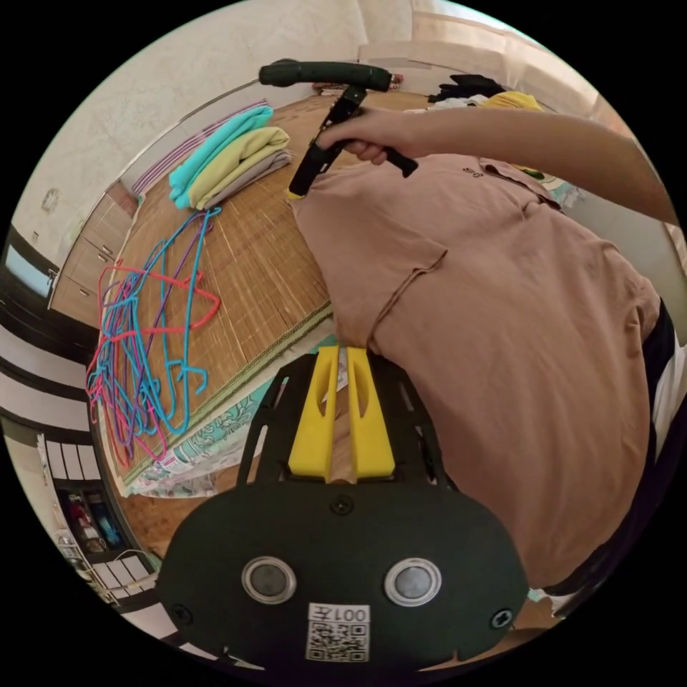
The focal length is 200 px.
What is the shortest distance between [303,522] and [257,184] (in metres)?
0.47

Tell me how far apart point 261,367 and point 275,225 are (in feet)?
0.62

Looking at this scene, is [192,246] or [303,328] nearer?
[303,328]

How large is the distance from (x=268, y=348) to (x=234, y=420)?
0.09 metres

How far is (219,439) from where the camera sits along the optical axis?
192mm

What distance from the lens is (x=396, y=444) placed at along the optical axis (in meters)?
0.07

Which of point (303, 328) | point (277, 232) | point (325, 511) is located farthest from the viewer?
point (277, 232)

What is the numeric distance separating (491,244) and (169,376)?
0.40 metres

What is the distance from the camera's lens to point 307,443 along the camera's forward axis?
69 mm

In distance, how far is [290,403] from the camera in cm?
8.3

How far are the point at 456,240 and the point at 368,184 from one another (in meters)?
0.14

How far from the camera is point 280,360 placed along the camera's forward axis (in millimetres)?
181

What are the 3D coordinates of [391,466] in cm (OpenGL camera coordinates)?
(1.5, -4.0, -6.2)

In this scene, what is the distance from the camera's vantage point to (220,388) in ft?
0.60

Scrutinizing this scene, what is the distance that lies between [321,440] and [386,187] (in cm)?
28.7

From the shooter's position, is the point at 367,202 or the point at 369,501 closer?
the point at 369,501

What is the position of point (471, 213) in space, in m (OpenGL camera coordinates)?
(0.145, 0.160, -0.181)

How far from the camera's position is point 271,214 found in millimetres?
242

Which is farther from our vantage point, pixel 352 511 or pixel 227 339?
pixel 227 339

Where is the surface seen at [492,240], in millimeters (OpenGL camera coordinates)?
(157, 118, -167)

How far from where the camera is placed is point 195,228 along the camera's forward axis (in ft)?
0.95

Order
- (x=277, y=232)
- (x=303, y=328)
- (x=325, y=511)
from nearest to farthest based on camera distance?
(x=325, y=511) < (x=303, y=328) < (x=277, y=232)

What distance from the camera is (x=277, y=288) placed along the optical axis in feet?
0.65
